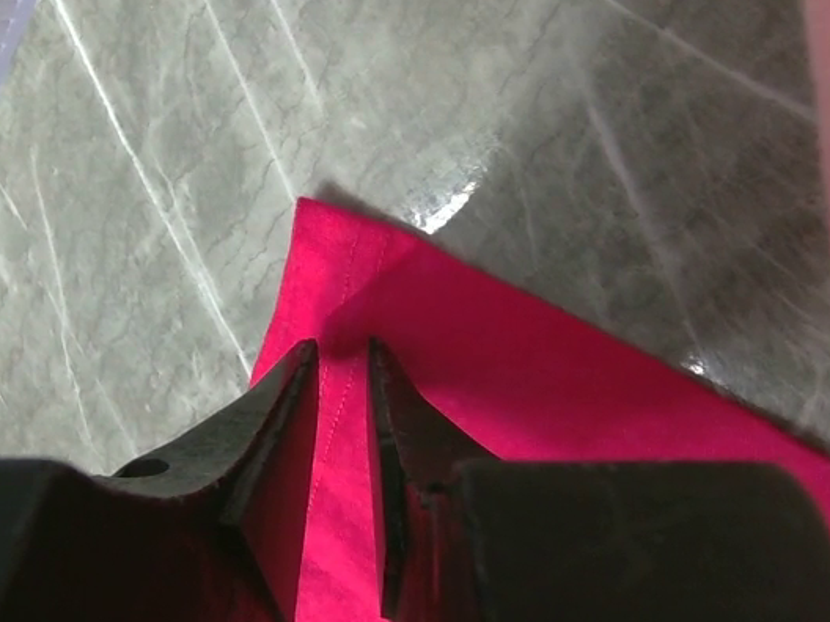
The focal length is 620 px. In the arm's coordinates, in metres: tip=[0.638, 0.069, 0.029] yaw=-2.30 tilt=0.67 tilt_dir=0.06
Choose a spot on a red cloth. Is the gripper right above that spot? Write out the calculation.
Red cloth: at (533, 382)
Going straight down, the gripper lands at: (346, 353)
Offset right in the image ≈ 0.045 m
Offset up in the image ≈ 0.005 m (as if seen from straight overhead; perspective puts the point's pixel below the landing spot)
Image right, in the arm's axes = (cos(yaw), sin(yaw)) = (cos(-2.30), sin(-2.30)) = (-0.666, -0.746)
Image up, in the arm's axes = (-sin(yaw), cos(yaw)) = (0.746, -0.666)
Move = offset right * image right + offset up * image up = 0.045 * (-0.666, -0.746) + 0.005 * (0.746, -0.666) = (-0.026, -0.037) m
New position = tip + move = (0.638, 0.069) + (-0.026, -0.037) = (0.612, 0.032) m
Length of the move = sqrt((-0.026)^2 + (-0.037)^2) = 0.045 m
Lined up (within 0.02 m)? 0.045 >= 0.02, so no
